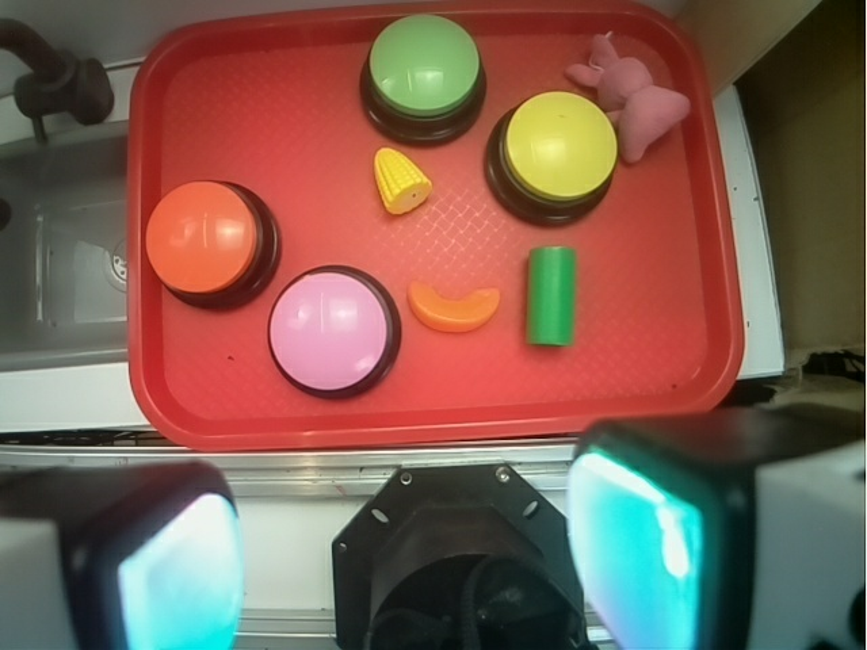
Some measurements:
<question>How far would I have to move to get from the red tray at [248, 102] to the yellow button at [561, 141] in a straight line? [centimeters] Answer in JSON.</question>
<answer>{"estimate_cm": 21.7}</answer>
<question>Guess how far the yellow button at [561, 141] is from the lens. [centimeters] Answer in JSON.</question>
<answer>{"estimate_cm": 27.1}</answer>
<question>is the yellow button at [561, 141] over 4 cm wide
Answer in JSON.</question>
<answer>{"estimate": true}</answer>
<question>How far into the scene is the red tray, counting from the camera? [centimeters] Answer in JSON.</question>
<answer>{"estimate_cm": 31.0}</answer>
